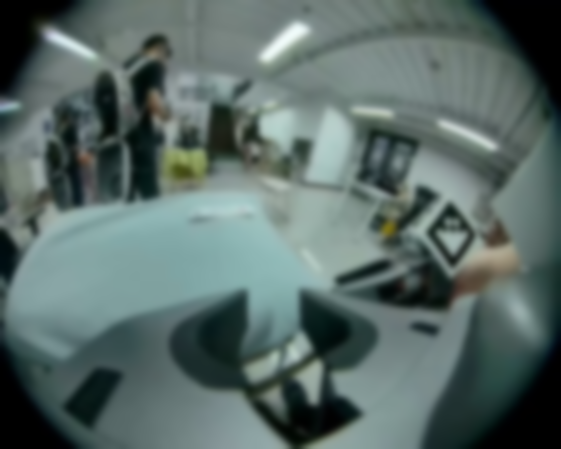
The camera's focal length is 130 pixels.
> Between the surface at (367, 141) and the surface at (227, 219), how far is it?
Around 20.3ft
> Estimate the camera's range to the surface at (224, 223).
Around 0.7ft
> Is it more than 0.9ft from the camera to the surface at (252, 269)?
No
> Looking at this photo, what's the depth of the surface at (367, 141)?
Around 13.3ft
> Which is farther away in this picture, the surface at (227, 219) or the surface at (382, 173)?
The surface at (382, 173)
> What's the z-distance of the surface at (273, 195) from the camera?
Around 8.4ft
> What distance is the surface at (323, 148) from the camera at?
Around 11.3ft
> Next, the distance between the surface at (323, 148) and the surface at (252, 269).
Around 13.8ft
